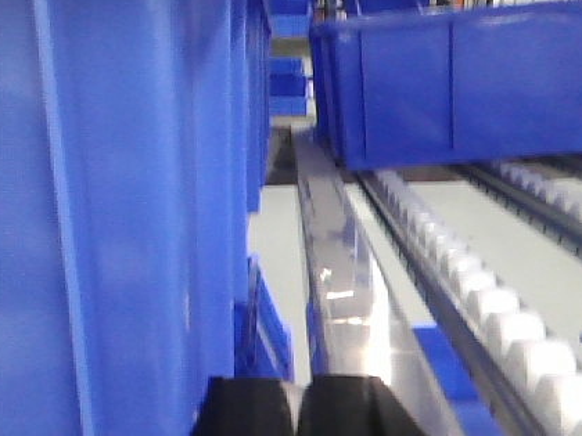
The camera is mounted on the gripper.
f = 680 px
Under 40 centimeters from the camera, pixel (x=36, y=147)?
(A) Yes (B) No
A
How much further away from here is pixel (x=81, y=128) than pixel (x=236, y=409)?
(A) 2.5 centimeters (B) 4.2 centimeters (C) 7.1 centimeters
C
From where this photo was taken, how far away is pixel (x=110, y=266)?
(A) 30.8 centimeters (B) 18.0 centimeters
B
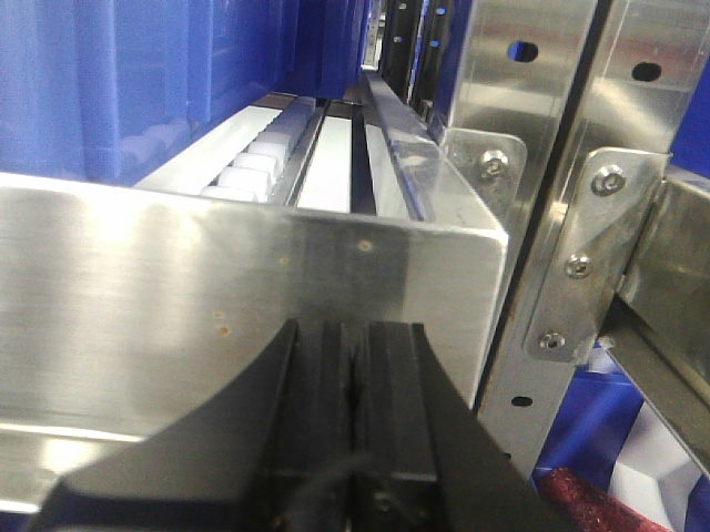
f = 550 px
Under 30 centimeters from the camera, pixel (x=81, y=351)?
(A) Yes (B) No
A
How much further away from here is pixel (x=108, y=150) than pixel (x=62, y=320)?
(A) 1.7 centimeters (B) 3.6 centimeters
B
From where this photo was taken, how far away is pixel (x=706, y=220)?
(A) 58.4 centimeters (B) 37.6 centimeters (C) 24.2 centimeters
C
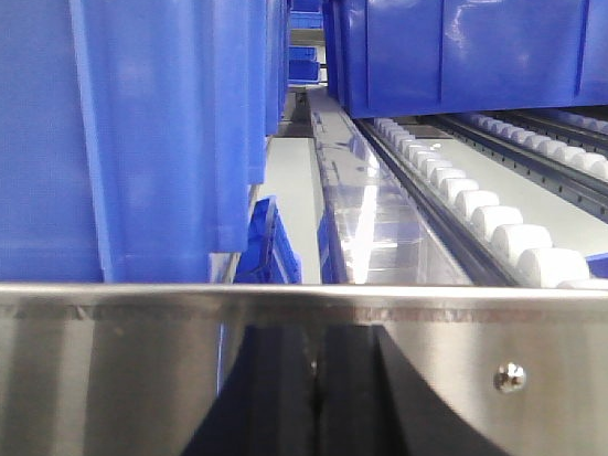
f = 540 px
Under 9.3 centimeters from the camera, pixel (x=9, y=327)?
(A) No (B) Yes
A
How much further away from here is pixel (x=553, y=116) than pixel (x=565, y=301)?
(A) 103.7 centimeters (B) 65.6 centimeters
B
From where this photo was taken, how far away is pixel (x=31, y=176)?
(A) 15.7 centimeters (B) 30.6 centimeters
A
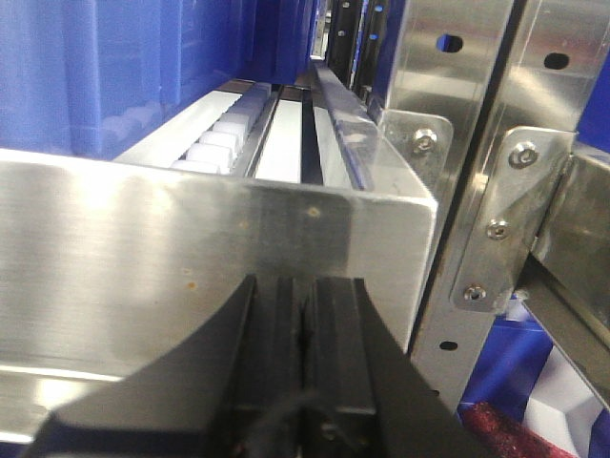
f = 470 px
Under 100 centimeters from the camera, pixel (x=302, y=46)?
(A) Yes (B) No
A
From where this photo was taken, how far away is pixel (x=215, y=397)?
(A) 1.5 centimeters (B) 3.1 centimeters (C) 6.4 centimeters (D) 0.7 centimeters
C
